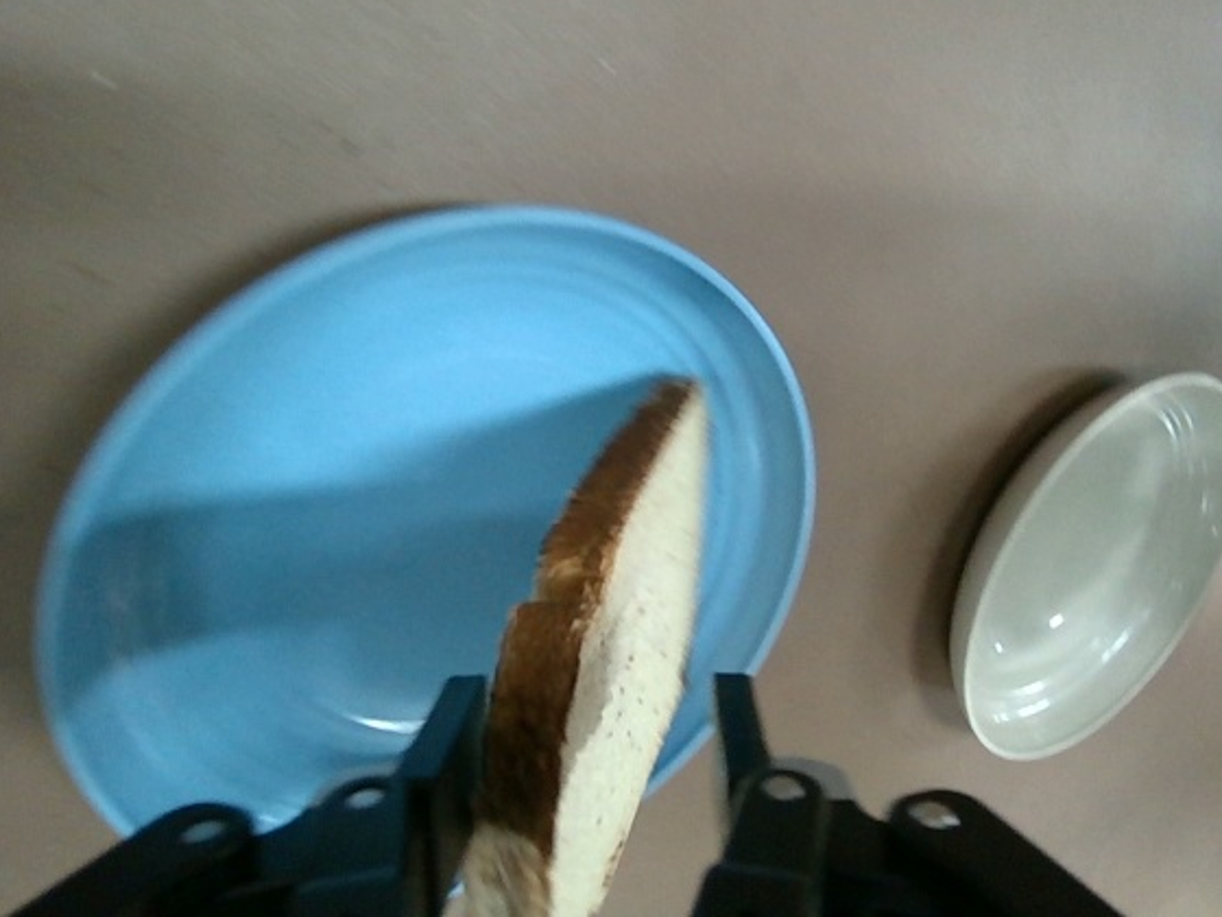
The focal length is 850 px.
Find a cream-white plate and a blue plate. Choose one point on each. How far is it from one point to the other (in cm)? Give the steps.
Cream-white plate: pixel (1100, 544), depth ≈ 41.7 cm
Blue plate: pixel (306, 518), depth ≈ 20.5 cm
Gap across the image ≈ 30.9 cm
Depth gap = 41.7 − 20.5 = 21.2 cm
Total distance = √(gap across the image² + depth gap²) = √(30.9² + 21.2²) = 37.5 cm
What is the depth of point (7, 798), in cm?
20.2
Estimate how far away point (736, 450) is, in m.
0.267
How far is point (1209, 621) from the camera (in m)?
0.540
